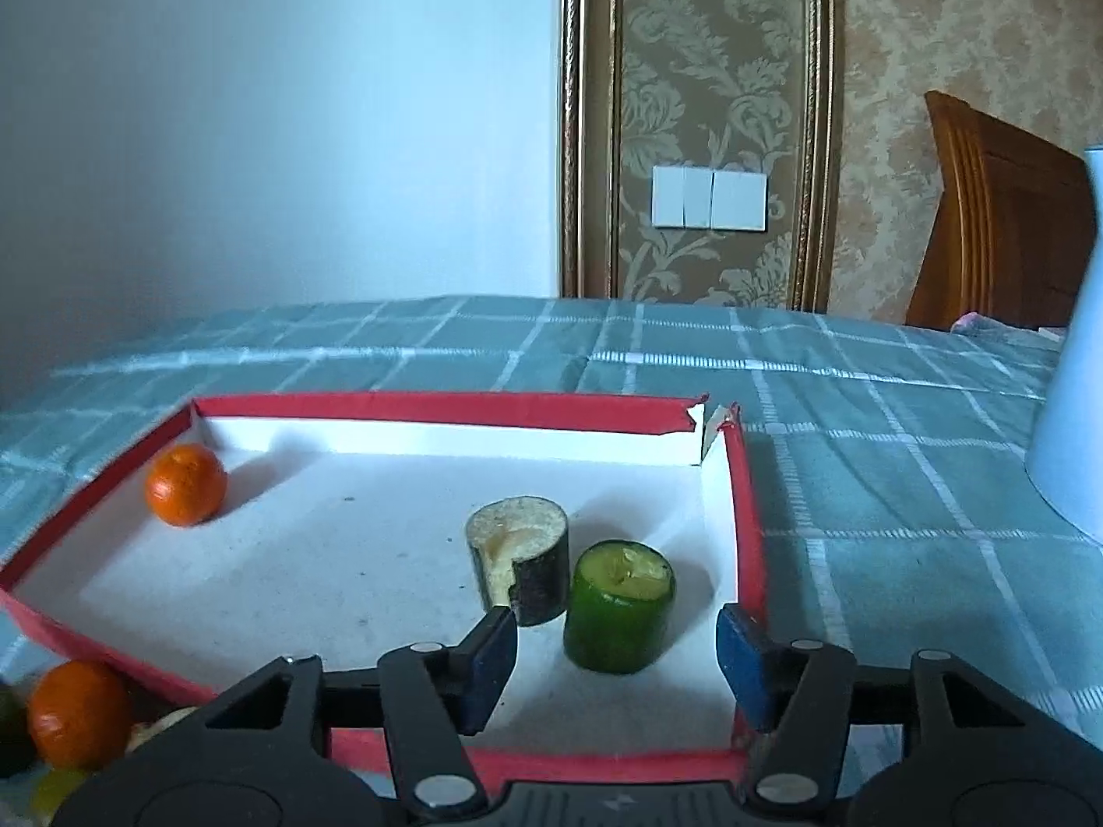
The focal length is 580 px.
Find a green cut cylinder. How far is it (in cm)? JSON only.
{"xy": [621, 599], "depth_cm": 17.1}
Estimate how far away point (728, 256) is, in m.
0.82
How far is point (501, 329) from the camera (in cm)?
49.6
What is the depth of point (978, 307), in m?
0.83
